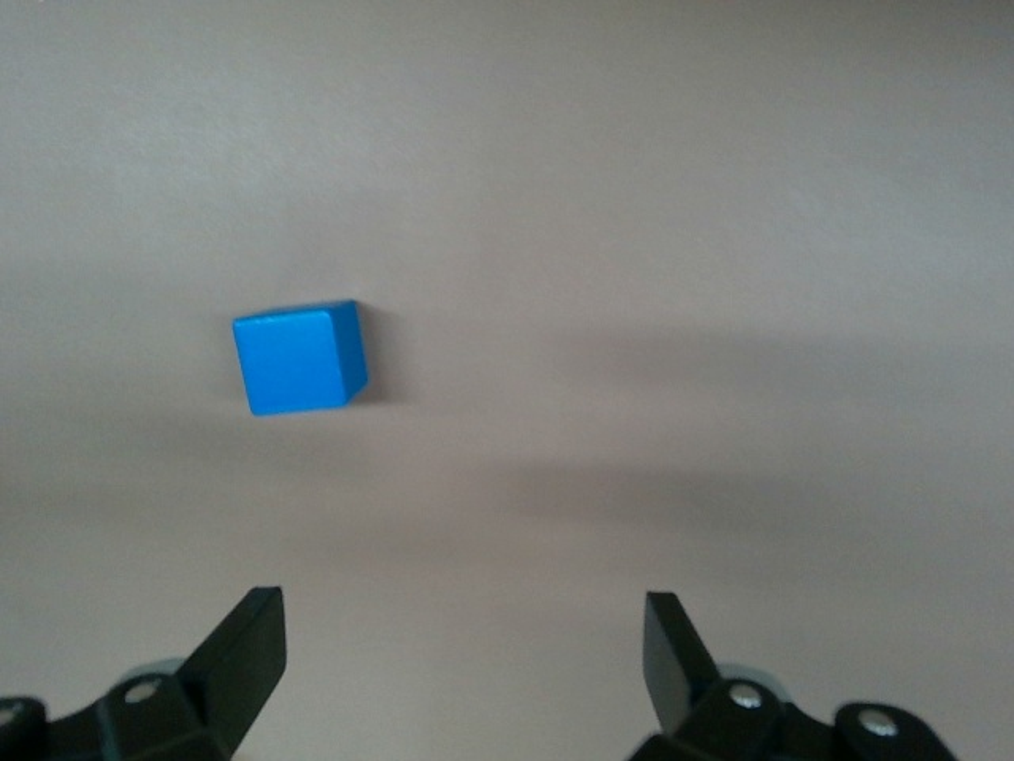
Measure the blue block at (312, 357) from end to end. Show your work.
True size ≈ 5.9 cm
Edges: (243, 369), (361, 349)
Size in pixels = sqrt((361 - 243)^2 + (369 - 349)^2) = 120 px
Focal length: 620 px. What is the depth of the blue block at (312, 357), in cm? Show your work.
Distance from the camera = focal length * true size / size in pixels = 620 * 5.9 / 120 = 30.5 cm
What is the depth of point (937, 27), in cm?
30.5
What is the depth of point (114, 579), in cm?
37.6
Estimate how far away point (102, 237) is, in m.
0.329
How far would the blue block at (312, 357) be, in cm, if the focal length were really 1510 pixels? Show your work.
Distance from the camera = focal length * true size / size in pixels = 1510 * 5.9 / 120 = 74.2 cm
